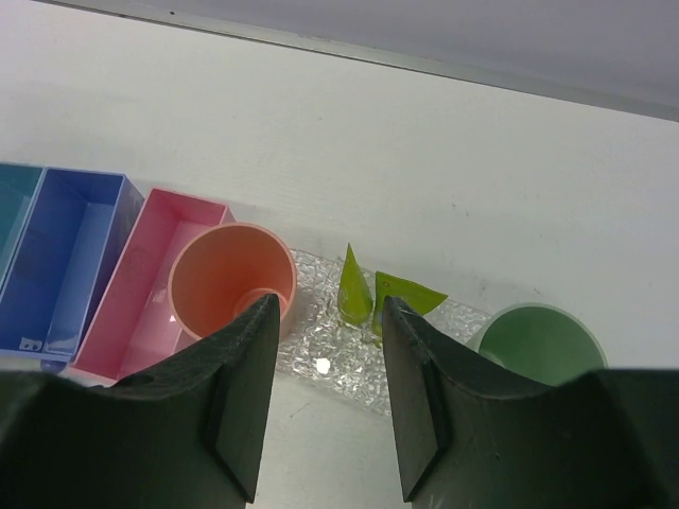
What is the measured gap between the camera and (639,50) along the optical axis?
0.453 metres

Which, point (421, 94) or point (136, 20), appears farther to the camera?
point (136, 20)

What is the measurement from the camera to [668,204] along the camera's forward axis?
1.464 feet

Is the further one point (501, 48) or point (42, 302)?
point (501, 48)

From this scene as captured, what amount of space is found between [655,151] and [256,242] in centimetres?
46.1

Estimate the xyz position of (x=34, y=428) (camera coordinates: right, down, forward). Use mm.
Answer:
(-24, 14, 33)

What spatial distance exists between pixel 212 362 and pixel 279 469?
0.325 m

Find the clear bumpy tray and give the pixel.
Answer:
(340, 361)

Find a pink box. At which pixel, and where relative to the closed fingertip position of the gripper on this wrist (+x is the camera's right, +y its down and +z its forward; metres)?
(133, 292), offset (-0.183, 0.017, 0.229)

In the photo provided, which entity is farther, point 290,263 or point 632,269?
point 632,269

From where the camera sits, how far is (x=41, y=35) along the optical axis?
1.700 ft

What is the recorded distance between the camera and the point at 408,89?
0.494m

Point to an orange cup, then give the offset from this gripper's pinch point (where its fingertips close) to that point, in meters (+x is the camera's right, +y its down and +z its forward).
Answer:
[231, 278], offset (-0.089, 0.003, 0.213)

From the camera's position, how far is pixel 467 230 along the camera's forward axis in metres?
0.436

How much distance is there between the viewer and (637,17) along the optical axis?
16.56 inches

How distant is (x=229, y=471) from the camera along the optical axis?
0.080 metres

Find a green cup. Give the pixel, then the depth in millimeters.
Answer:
(538, 345), 322 millimeters

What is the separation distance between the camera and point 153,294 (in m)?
0.409

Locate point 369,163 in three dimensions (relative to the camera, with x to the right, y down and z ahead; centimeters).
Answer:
(3.6, -9.8, 46.1)

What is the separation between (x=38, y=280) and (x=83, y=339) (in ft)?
0.311

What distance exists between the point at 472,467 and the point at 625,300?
0.443 metres
